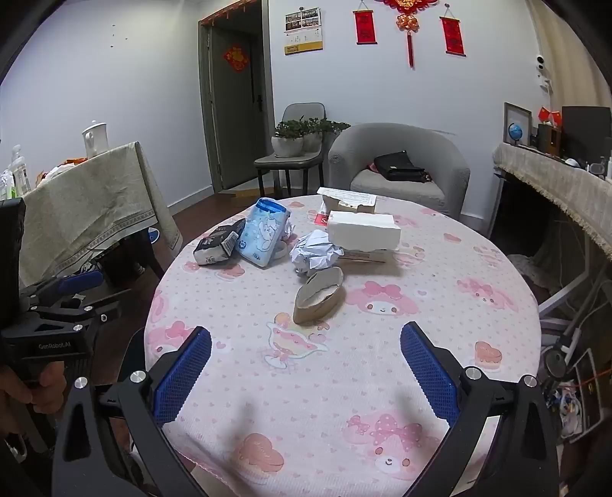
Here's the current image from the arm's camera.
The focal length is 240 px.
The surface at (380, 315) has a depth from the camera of 202 mm.
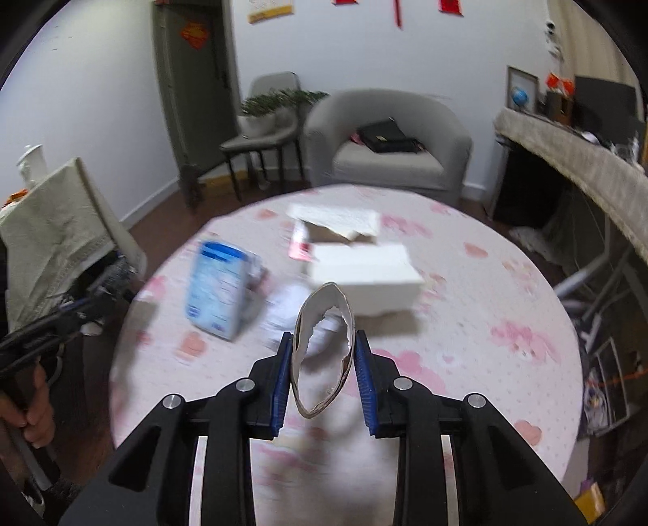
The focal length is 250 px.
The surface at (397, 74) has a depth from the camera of 1077 mm.
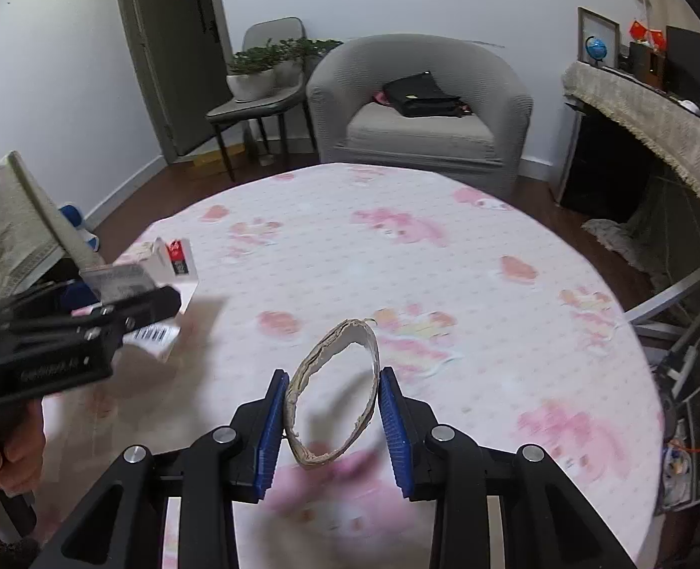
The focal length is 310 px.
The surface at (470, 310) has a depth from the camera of 185 mm.
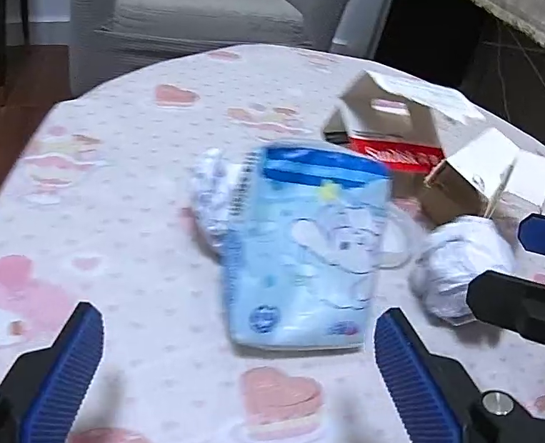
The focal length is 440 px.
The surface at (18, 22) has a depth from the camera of 1312 mm.
